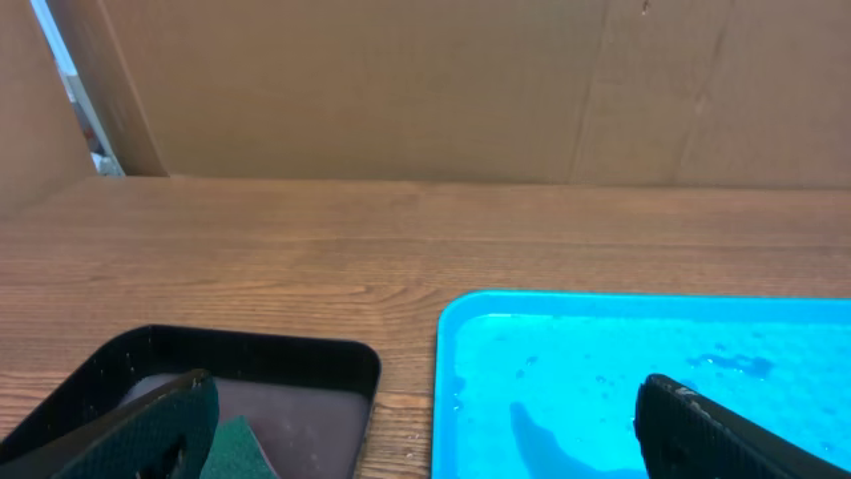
Input: Measured only along the gripper's pointing direction, how far away from the fingertips is the blue plate at (548, 354)? Measure in cm. A rough figure will do. Answer in JSON.
Output: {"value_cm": 19}
Input: The blue plate at (548, 354) is to the right of the end effector, true? Answer in JSON.
Output: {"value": true}
